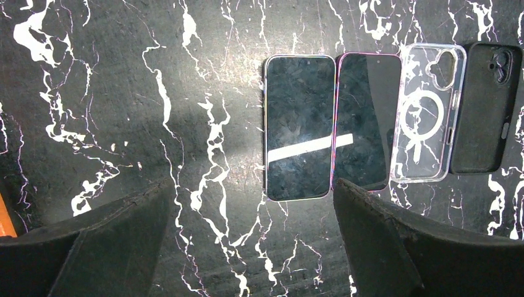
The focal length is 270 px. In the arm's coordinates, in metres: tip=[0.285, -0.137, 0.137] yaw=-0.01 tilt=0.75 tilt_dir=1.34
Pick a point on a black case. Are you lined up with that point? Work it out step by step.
Black case: at (488, 93)
Where the gripper would land if lowered vertically: (230, 150)
Offset right in the image ≈ 0.301 m
Offset up in the image ≈ 0.061 m
Image right, in the arm's axes = (cos(yaw), sin(yaw)) = (cos(-0.01), sin(-0.01)) = (1.000, -0.010)
Image up, in the arm's axes = (-sin(yaw), cos(yaw)) = (0.010, 1.000)
Move = offset right × image right + offset up × image up = 0.301 × (1.000, -0.010) + 0.061 × (0.010, 1.000) = (0.302, 0.058) m
Goal = tip + move = (0.285, -0.137) + (0.302, 0.058) = (0.587, -0.079) m
Length of the move = √(0.302² + 0.058²) = 0.308 m
Lined up (within 0.02 m)? 0.308 ≥ 0.02, so no
